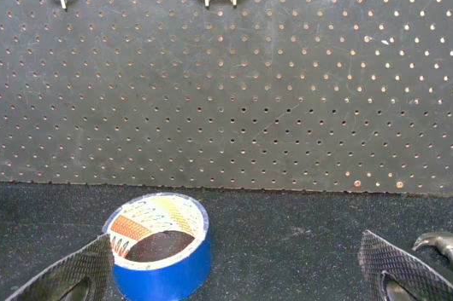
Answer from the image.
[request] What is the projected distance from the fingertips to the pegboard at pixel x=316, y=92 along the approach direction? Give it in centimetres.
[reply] About 22.5 centimetres.
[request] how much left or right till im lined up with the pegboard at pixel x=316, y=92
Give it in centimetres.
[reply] 8.3 centimetres right.
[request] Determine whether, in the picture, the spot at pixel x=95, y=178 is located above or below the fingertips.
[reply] Above.
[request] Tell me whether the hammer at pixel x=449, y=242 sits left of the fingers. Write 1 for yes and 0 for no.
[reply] 0
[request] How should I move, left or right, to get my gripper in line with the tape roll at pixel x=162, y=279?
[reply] Left.
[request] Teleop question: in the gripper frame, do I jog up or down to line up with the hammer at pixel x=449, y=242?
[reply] Down.
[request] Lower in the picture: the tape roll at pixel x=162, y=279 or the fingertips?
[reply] The tape roll at pixel x=162, y=279.
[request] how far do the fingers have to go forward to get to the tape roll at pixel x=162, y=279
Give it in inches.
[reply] About 2.6 inches.
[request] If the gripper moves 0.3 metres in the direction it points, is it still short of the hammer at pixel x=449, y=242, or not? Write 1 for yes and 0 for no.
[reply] 0
